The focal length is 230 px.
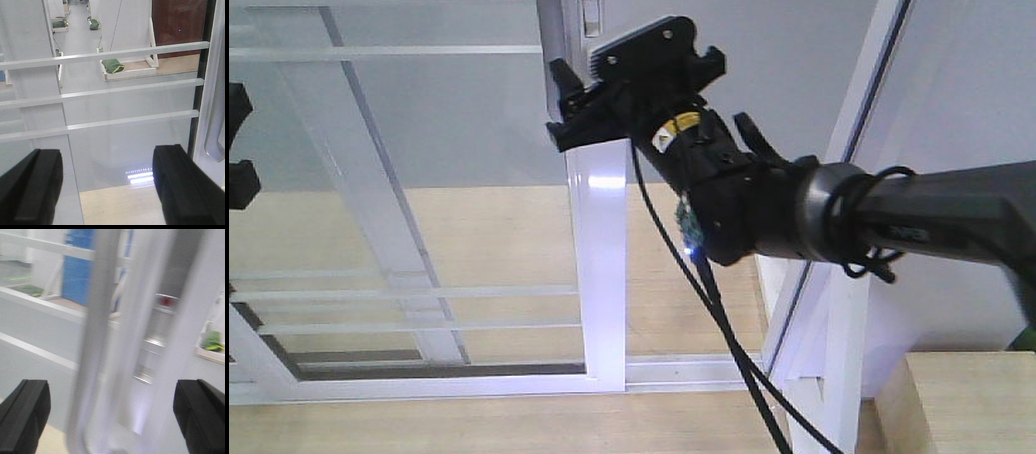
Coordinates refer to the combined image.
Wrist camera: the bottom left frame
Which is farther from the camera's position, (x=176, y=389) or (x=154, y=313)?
(x=154, y=313)

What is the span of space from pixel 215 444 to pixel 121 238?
189 mm

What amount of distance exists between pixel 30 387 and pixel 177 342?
154mm

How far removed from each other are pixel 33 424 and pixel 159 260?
18.1cm

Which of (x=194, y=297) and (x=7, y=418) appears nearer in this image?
(x=7, y=418)

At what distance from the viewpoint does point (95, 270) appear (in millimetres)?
217

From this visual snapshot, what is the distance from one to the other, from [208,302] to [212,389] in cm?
12.8

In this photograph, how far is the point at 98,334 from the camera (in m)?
0.232

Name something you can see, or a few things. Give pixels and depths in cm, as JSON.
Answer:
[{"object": "blurred handle", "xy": [100, 346], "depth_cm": 23.8}]

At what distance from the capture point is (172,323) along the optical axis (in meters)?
0.225

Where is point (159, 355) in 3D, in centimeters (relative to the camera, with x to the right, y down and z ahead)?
(4.7, 1.4, 23.3)

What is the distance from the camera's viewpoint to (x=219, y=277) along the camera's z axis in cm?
20.8

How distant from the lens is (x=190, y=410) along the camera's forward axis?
10.3cm

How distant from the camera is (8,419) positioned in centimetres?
8.9

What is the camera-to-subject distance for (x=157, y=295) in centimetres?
22.8

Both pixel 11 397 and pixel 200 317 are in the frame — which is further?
pixel 200 317

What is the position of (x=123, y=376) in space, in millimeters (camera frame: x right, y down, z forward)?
(11, 38, 249)

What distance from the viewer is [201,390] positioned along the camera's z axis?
11.2 cm
